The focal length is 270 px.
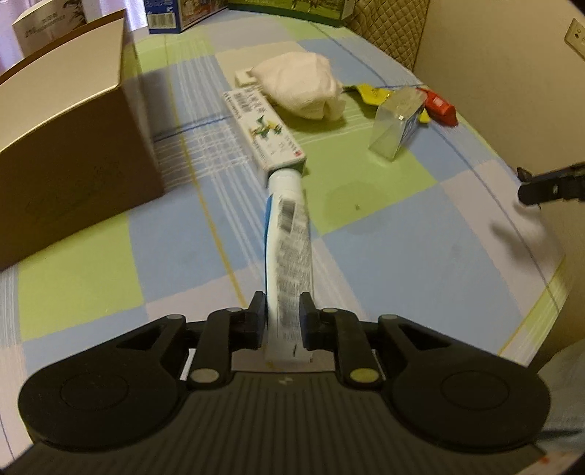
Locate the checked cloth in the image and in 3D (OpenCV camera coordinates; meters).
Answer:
(402, 256), at (0.097, 0.020, 0.212)

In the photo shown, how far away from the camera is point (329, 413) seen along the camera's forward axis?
0.048 metres

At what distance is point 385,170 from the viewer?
25.9 centimetres

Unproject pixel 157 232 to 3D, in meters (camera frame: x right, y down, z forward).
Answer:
(-0.107, 0.000, 0.209)

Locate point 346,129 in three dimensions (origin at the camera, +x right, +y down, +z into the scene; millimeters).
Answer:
(67, -115, 286)

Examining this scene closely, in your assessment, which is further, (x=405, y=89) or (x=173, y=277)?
(x=405, y=89)

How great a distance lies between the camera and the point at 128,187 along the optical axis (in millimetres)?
196

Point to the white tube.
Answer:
(289, 256)

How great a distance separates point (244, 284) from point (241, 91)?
202 mm

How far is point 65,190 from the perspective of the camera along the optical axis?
0.157 meters

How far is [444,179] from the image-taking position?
26.0 cm

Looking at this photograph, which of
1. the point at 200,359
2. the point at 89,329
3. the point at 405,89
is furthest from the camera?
the point at 405,89

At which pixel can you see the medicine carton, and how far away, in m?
(261,128), 0.238 m

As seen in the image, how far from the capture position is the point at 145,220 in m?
0.214

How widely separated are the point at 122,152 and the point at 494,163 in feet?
1.394

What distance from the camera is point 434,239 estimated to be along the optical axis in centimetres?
22.2

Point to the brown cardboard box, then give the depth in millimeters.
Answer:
(65, 146), 131 millimeters

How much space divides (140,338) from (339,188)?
206 millimetres

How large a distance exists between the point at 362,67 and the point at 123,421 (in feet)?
1.541

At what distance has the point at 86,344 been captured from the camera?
156mm

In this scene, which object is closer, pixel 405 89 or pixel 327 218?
pixel 327 218
